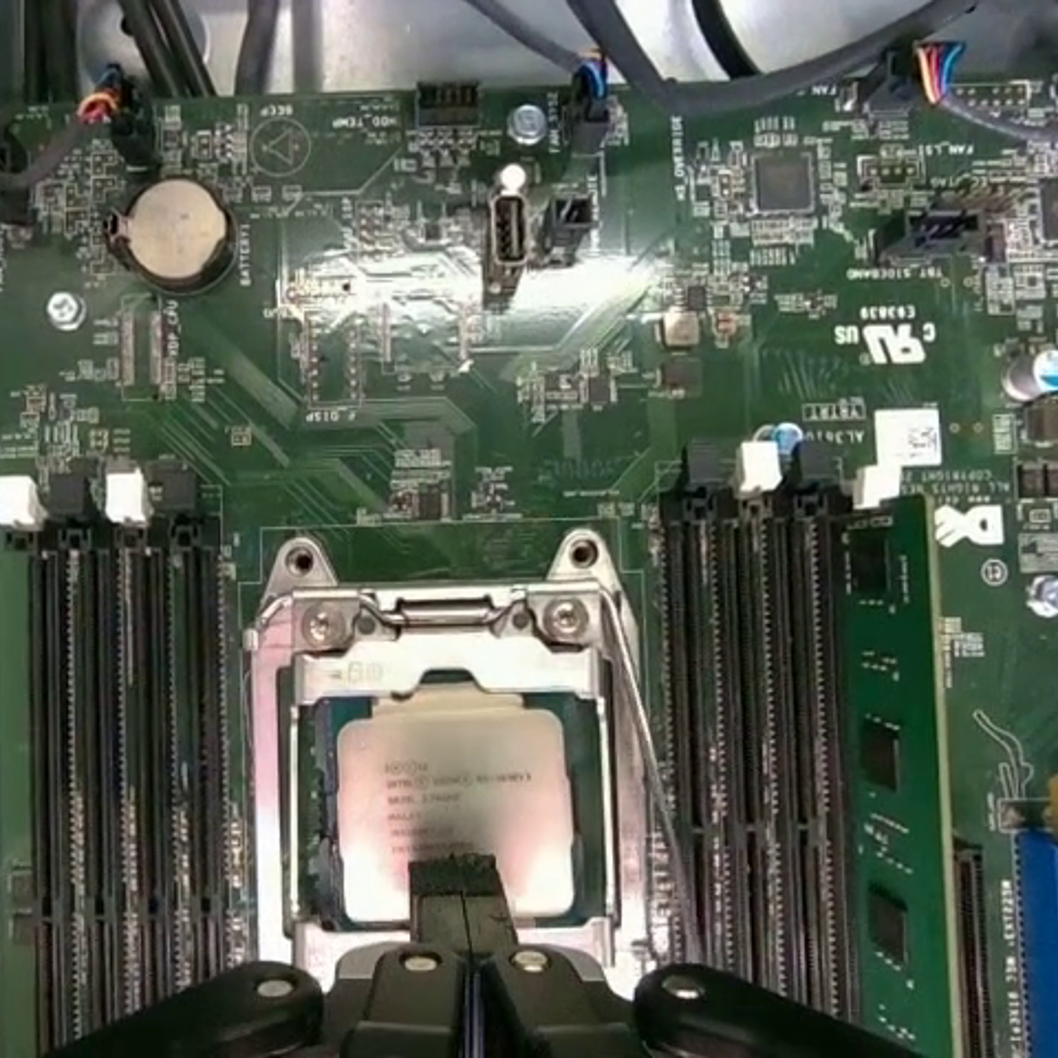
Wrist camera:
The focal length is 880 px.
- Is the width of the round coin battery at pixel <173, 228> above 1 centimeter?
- Yes
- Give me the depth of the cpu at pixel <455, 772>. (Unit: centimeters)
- 16.4 centimeters
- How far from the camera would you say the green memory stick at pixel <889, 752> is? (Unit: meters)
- 0.151 meters
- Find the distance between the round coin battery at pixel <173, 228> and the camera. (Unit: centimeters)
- 17.1 centimeters
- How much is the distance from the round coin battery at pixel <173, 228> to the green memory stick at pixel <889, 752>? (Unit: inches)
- 6.5 inches
